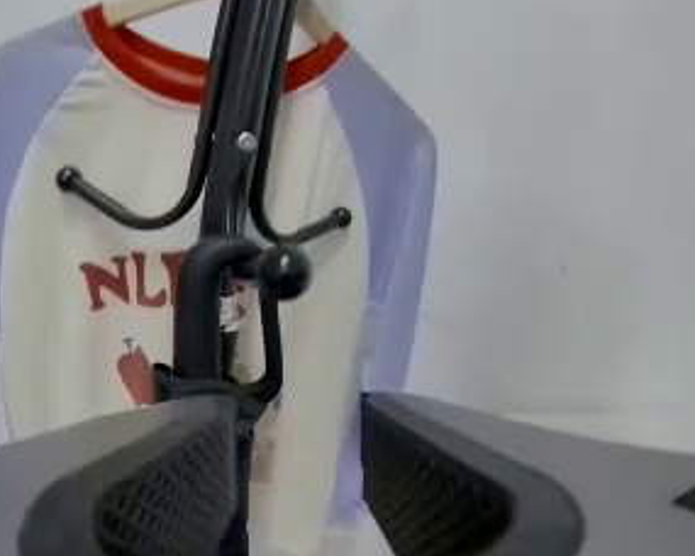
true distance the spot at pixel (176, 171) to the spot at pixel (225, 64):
9.8 cm.
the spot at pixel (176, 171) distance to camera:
26.4 cm.
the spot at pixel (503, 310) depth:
60.2 cm.
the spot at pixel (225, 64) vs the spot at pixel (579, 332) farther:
The spot at pixel (579, 332).
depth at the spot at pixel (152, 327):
30.9 cm.
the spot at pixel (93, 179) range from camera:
24.3 cm.
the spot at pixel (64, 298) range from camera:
26.7 cm.
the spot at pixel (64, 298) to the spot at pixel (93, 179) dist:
11.1 cm.
